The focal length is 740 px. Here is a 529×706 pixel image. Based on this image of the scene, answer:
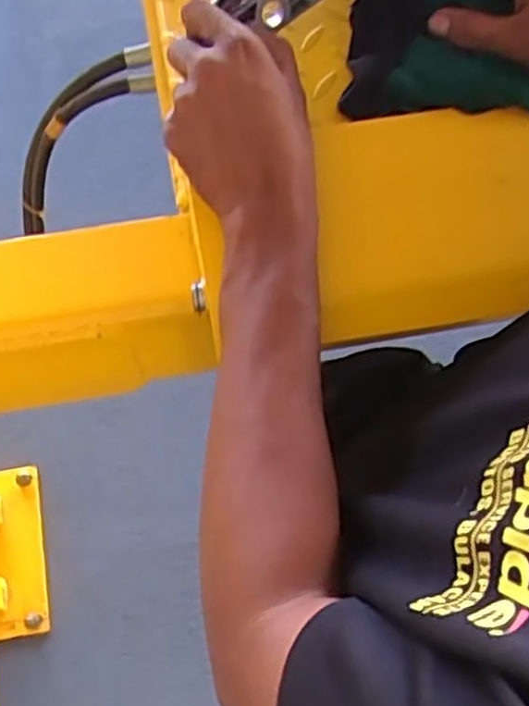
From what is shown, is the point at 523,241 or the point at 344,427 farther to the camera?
the point at 344,427

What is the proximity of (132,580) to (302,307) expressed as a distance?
3.855 feet

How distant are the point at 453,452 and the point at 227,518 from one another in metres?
0.119

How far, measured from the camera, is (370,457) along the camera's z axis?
1.493ft

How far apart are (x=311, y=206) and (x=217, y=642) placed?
0.832ft

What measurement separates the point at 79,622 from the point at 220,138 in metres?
1.230

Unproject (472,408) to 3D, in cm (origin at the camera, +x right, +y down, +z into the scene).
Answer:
(9.8, 2.6, 35.2)

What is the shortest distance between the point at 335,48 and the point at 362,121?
75mm

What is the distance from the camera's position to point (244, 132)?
440 mm

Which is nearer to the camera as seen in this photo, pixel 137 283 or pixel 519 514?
pixel 519 514

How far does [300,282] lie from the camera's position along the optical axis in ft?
1.404

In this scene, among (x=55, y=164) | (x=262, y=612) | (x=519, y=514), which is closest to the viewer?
(x=519, y=514)

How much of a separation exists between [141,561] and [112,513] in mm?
127

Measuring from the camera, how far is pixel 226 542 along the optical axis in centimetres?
37.3

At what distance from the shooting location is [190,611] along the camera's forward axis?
1429 mm

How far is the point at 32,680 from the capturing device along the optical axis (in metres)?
1.398

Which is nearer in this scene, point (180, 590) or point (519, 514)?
point (519, 514)

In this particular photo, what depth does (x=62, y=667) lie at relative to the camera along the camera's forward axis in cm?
140.9

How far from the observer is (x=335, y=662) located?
288 millimetres

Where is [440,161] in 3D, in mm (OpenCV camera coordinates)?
(118, -129, 507)

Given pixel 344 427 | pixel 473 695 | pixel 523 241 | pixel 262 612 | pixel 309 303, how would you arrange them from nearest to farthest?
pixel 473 695
pixel 262 612
pixel 309 303
pixel 523 241
pixel 344 427

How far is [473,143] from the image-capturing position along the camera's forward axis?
1.671ft

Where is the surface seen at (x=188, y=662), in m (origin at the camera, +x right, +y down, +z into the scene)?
(-0.148, 0.599, 1.417)
